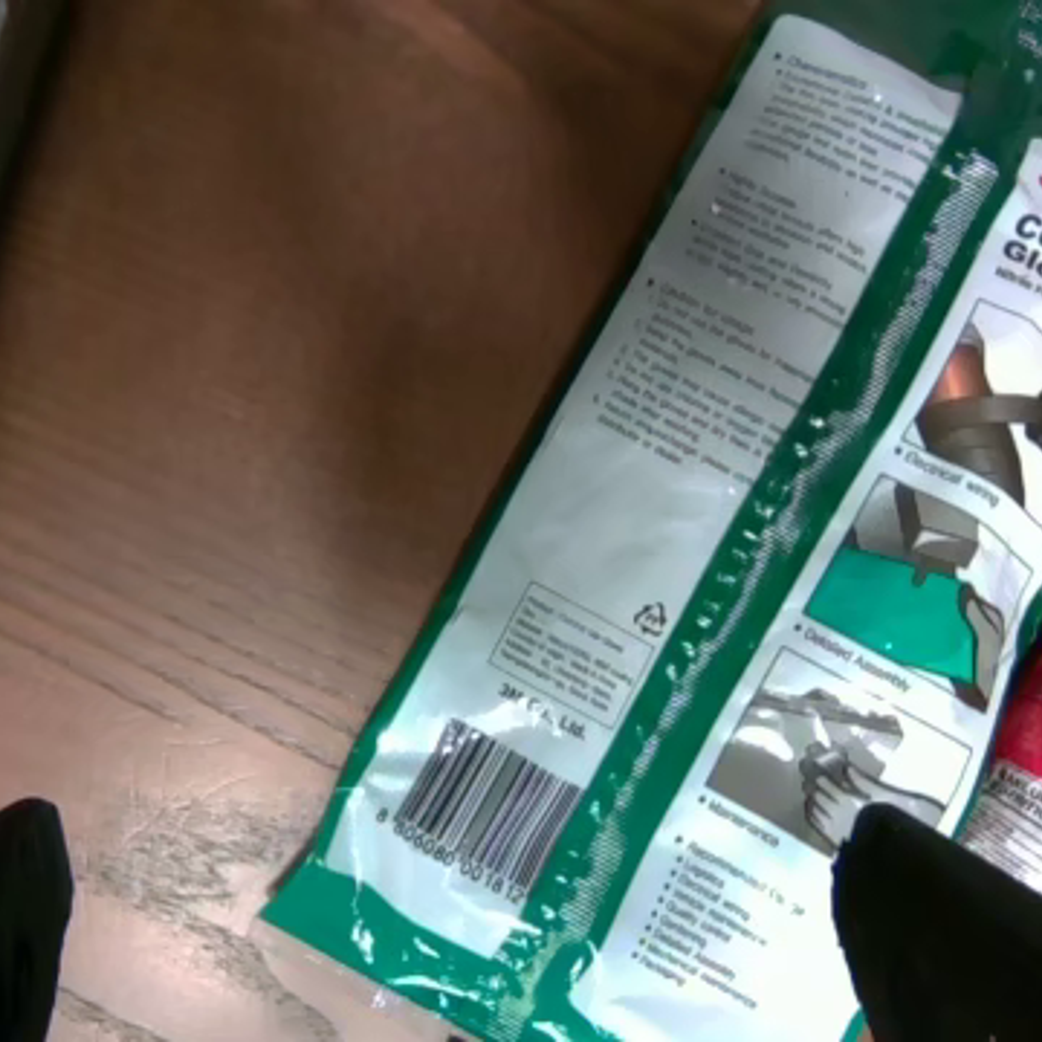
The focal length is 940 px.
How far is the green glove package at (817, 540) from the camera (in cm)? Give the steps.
Real size ≈ 12.6 cm
Edge pixels: (559, 397), (1020, 652)
Size in pixels = √((1020 − 559)² + (652 − 397)²) = 527 px
Depth = focal length × real size ÷ size in pixels = 940 × 12.6 ÷ 527 = 22.5 cm
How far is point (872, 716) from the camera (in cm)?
22.0
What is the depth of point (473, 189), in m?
0.236
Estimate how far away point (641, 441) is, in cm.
22.6
